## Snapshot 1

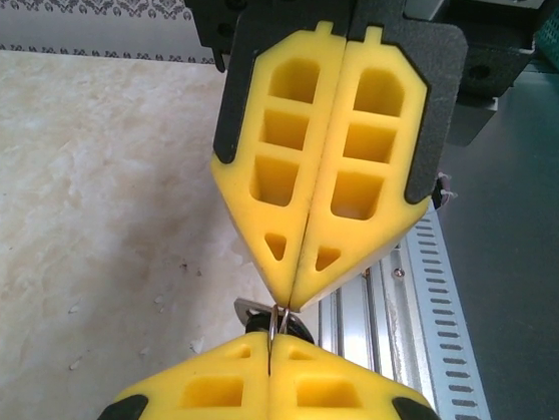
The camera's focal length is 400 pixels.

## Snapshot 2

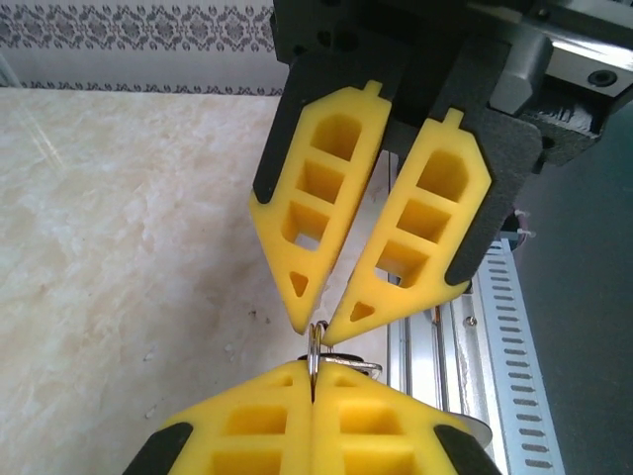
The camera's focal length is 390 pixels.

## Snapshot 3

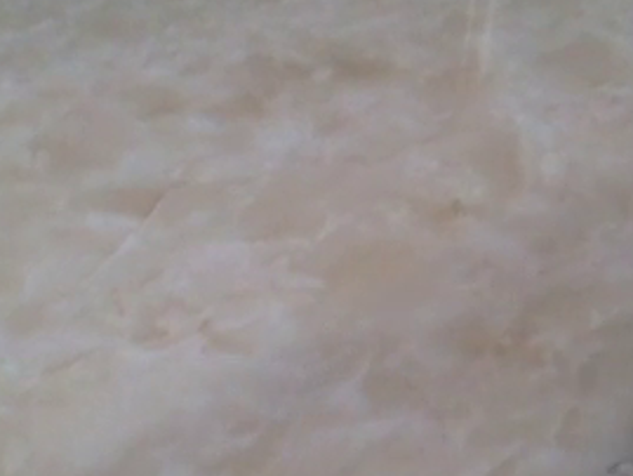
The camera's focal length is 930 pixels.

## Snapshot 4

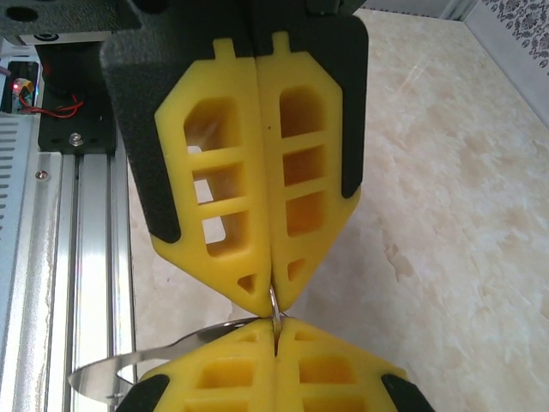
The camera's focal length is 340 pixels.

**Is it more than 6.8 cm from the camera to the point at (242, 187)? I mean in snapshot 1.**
yes

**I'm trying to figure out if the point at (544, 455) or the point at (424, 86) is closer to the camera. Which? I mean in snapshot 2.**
the point at (424, 86)

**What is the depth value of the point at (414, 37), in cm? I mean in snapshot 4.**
about 65 cm

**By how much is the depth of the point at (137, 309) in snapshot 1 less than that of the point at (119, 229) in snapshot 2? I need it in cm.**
11 cm

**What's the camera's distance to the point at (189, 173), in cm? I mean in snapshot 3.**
about 45 cm

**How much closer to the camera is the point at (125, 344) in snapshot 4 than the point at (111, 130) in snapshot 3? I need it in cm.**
20 cm

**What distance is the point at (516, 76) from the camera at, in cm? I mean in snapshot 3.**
about 52 cm

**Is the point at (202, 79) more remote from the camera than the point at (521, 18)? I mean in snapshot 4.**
no

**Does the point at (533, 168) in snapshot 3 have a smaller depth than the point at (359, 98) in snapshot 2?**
no

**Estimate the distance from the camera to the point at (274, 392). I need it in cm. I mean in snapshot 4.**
about 6 cm

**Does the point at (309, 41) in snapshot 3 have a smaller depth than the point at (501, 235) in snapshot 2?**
no

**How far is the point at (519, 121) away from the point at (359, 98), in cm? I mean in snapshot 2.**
about 4 cm

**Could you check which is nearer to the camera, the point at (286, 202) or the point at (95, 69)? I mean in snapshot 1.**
the point at (286, 202)

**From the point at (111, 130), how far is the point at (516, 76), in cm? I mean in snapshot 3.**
about 22 cm

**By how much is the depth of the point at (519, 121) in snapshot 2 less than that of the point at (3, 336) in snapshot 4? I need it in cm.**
17 cm

